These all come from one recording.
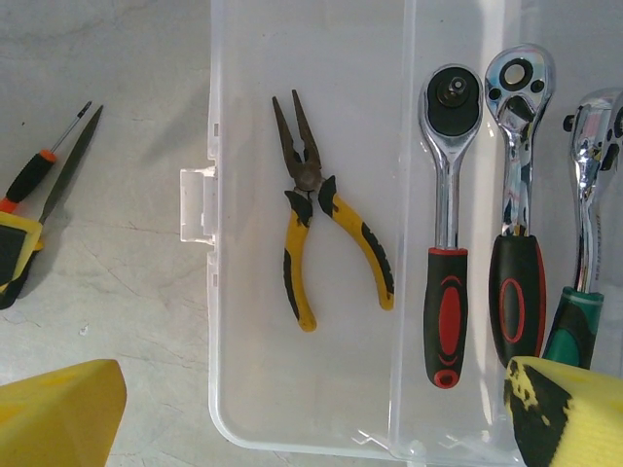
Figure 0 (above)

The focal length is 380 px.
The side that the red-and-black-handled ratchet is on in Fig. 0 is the right.
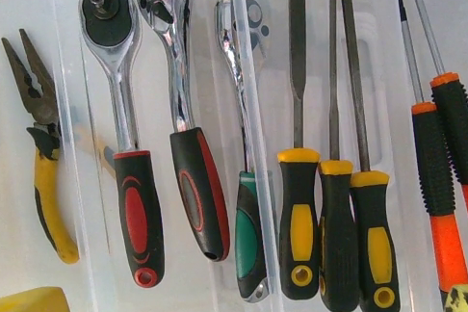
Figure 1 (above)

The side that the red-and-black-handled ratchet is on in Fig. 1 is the left.
